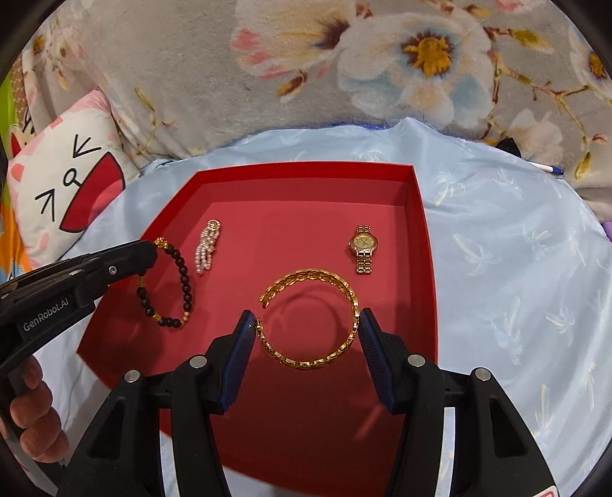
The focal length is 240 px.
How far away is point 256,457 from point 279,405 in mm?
41

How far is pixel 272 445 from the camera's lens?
11.1 cm

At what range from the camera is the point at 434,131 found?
0.25m

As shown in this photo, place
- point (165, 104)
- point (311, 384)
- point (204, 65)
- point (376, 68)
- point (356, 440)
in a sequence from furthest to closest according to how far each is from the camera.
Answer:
1. point (165, 104)
2. point (204, 65)
3. point (376, 68)
4. point (311, 384)
5. point (356, 440)

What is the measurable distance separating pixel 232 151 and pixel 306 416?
0.37 meters

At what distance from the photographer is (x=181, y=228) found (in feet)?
0.78

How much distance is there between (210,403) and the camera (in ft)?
0.20

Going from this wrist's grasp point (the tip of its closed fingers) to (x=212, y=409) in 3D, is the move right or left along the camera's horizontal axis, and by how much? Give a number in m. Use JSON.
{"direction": "left", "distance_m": 0.033}

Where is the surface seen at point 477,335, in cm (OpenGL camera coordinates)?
(12.2, -5.6, -13.1)

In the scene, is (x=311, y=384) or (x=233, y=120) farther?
(x=233, y=120)

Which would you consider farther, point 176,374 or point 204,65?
point 204,65

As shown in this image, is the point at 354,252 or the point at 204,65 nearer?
the point at 354,252

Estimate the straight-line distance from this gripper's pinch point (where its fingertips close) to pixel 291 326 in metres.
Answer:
0.04

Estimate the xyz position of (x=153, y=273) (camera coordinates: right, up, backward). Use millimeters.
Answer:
(-155, -16, -202)

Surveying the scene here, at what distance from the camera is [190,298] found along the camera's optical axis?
7.24 inches

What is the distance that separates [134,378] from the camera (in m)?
0.06

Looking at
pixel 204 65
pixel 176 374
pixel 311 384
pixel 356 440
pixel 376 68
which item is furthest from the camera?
pixel 204 65

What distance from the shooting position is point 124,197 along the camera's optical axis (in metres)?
0.33

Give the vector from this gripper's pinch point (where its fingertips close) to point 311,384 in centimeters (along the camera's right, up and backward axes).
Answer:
(0.1, -4.4, -0.6)

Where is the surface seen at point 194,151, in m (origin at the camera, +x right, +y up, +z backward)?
(-0.229, 0.214, -0.408)

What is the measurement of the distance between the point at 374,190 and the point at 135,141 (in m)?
0.55

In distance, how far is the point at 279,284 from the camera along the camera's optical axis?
0.457 feet

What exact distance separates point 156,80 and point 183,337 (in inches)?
16.50

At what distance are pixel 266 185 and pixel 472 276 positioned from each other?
220 mm

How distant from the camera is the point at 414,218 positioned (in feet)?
0.57

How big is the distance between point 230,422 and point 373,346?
11.0 centimetres

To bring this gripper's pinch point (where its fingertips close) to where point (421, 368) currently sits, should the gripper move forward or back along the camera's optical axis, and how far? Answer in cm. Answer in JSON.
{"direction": "back", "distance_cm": 6.0}
